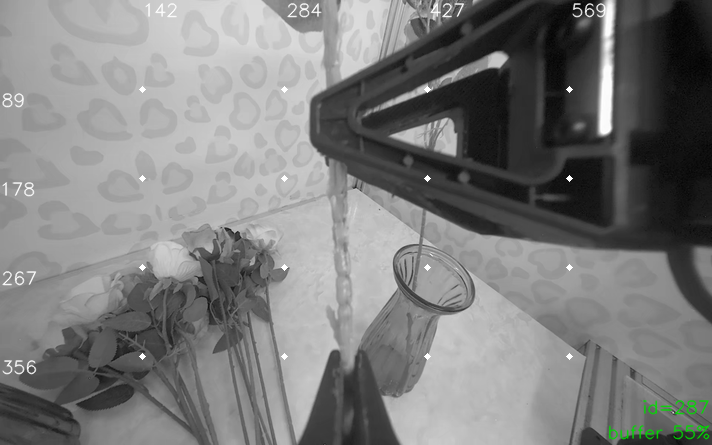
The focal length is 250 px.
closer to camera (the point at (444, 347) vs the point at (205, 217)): The point at (444, 347)
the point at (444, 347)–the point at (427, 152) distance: 49.9 cm
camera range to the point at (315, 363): 40.7 cm
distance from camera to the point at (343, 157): 7.9 cm
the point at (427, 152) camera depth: 7.0 cm
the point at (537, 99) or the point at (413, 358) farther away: The point at (413, 358)
